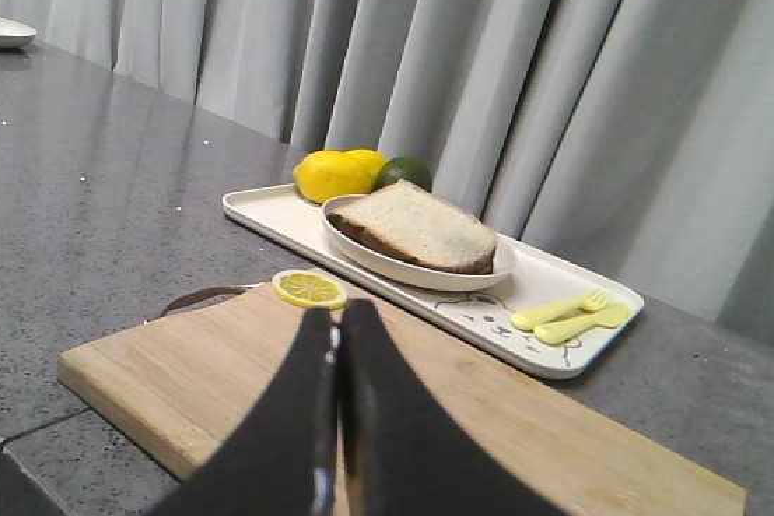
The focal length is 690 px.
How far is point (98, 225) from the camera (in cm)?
59.6
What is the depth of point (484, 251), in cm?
61.1
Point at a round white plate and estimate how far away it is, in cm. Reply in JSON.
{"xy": [398, 270], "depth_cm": 59.0}
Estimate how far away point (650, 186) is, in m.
0.800
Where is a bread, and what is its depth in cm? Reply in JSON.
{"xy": [416, 228], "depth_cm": 63.3}
